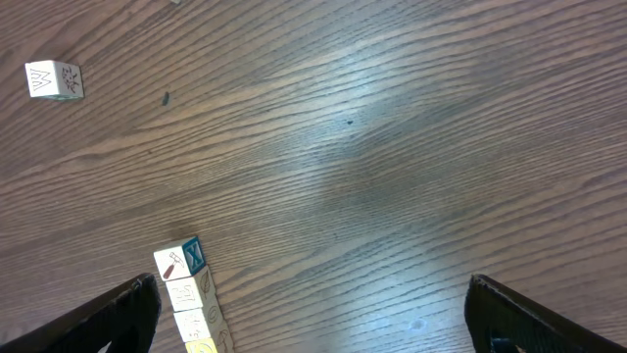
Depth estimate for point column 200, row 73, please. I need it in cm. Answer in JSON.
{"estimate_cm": 29.1}

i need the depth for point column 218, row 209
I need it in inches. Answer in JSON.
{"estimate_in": 12.1}

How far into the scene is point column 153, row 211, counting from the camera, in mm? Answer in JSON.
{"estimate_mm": 319}

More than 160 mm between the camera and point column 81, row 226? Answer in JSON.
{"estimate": true}

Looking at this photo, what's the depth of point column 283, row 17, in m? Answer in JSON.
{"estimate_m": 0.272}

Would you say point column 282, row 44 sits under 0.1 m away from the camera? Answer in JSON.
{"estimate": false}

